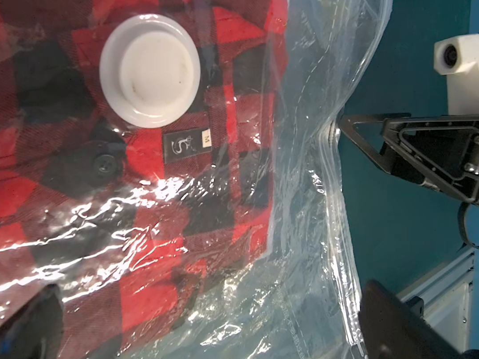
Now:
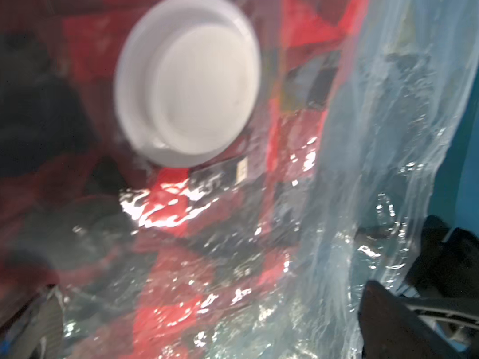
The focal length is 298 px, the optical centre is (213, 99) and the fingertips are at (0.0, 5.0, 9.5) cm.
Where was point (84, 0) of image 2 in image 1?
[82, 21]
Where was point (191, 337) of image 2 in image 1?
[178, 270]
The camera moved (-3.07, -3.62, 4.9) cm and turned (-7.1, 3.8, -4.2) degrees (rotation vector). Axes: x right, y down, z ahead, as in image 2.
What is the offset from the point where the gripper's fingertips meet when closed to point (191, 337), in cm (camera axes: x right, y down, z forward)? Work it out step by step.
Match in image 1: (178, 270)
Lens distortion: small
Without the rotation = (178, 270) rotated by (7.1, -3.8, 4.2) degrees = (150, 222)
Shift in y = 222 - 337 = -115 px
Pixels from centre = 222 - 99 = 123 px
Depth = (focal length · move down - pixels from centre · move ahead) / shift = (298 · (-3.62) - 123 · 4.9) / (-115) = (-1078.76 - 602.7) / (-115) = -1681.46 / (-115) = 14.6 cm
Right of the camera ≈ -1.1 cm
Down from the camera ≈ 10.9 cm
Offset = (right, down, depth) - fingertips = (-1.1, 10.9, 14.6) - (0.0, 5.0, 9.5) = (-1.1, 5.9, 5.1) cm
Between the fingers? no
